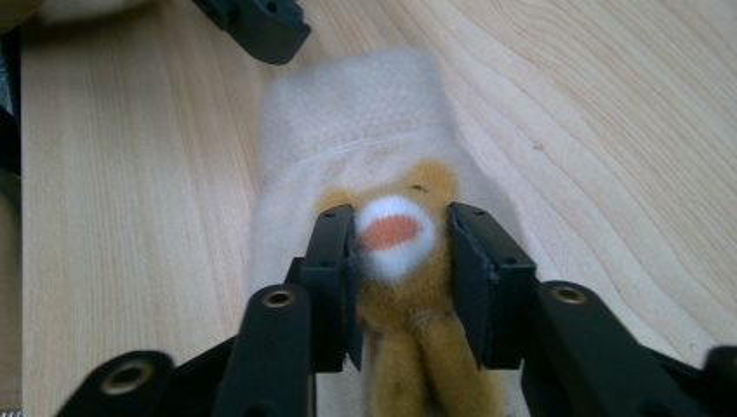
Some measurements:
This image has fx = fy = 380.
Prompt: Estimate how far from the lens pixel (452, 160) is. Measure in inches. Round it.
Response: It's roughly 4 inches from the lens.

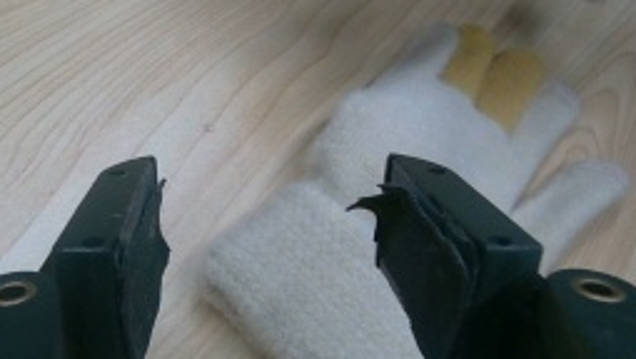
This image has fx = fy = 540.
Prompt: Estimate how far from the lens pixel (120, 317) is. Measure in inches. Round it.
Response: It's roughly 3 inches from the lens.

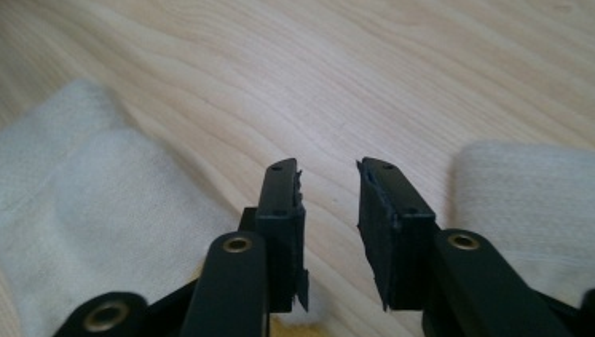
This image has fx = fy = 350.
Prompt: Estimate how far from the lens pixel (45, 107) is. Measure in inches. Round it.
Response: It's roughly 7 inches from the lens.

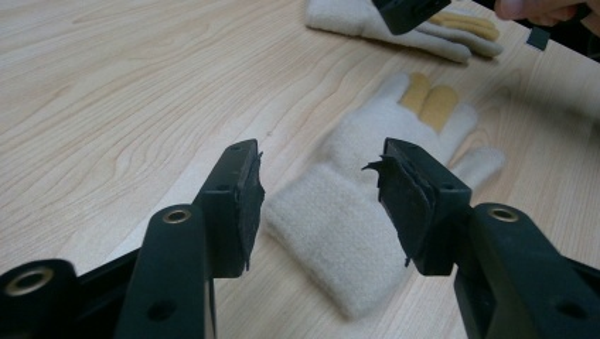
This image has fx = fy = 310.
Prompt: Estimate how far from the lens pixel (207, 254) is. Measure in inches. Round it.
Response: It's roughly 3 inches from the lens.

